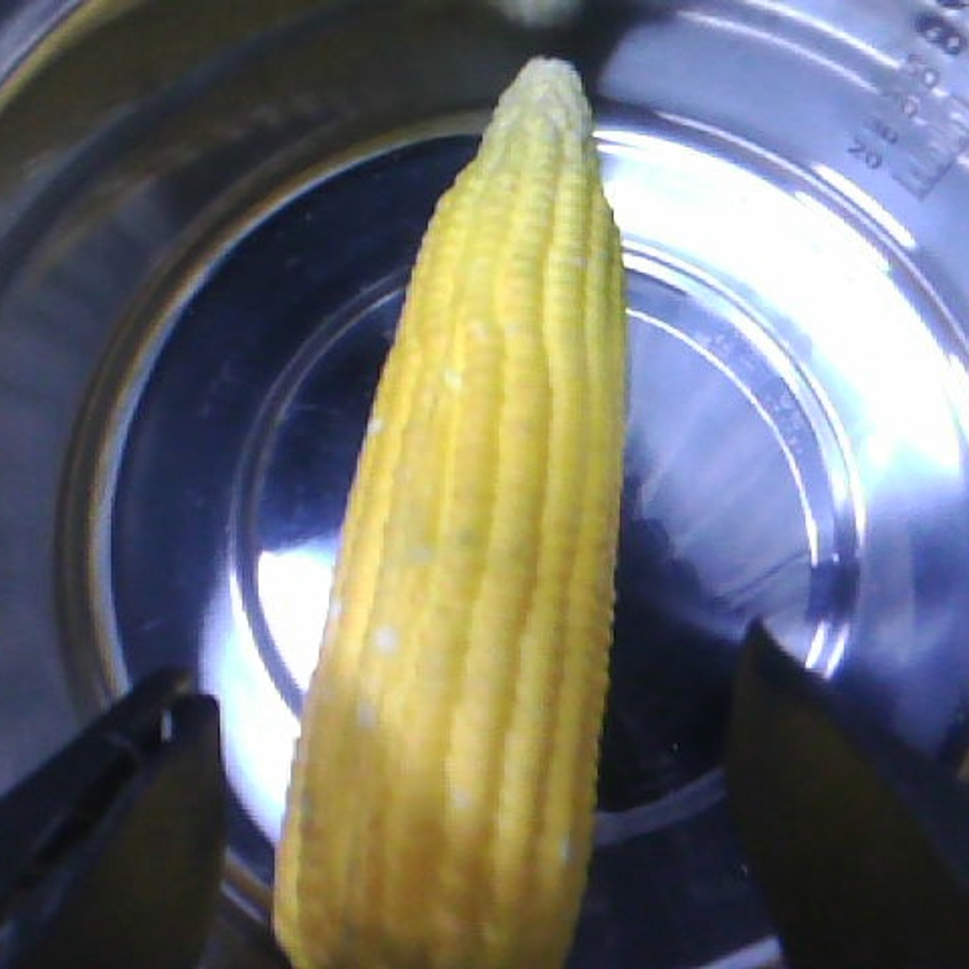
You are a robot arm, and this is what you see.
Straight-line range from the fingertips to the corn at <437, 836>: 0.015 meters.
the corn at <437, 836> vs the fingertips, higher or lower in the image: Lower.
